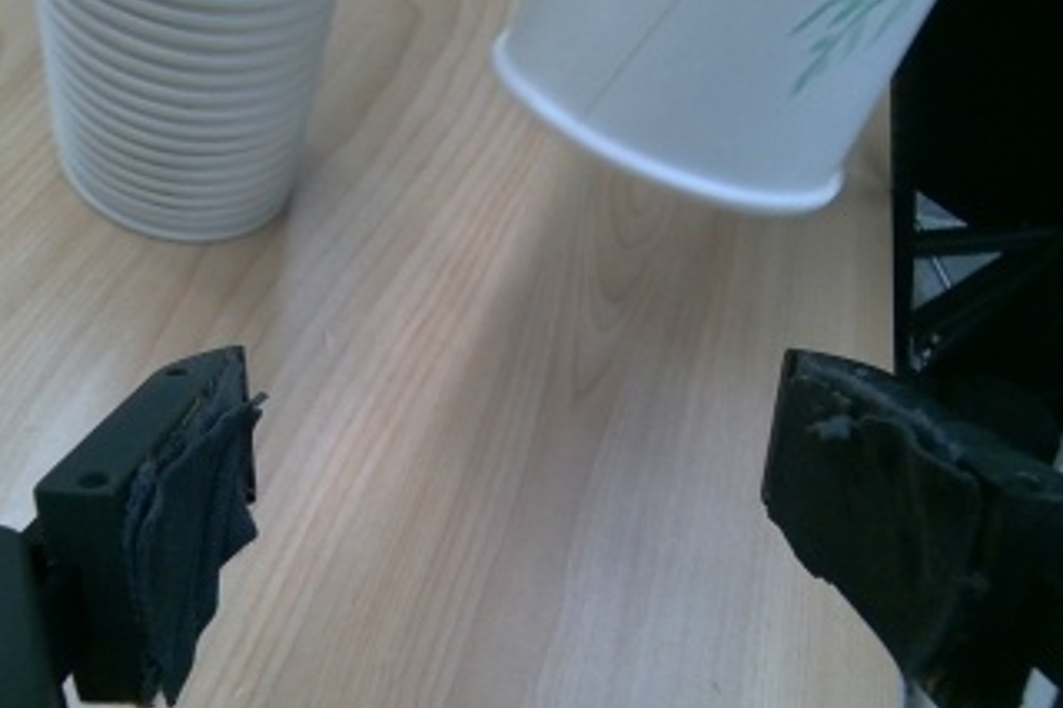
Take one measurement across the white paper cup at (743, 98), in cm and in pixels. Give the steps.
Real size: about 5.9 cm
Edge pixels: (519, 98), (875, 98)
Apparent size = 875 - 519 = 356 px
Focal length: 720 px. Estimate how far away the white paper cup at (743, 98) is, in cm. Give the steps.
Distance = focal length * real size / apparent size = 720 * 5.9 / 356 = 11.9 cm
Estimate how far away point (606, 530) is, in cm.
21.6
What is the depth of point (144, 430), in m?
0.074
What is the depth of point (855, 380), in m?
0.086
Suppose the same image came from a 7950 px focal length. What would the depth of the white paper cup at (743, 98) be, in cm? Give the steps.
Distance = focal length * real size / apparent size = 7950 * 5.9 / 356 = 131.8 cm
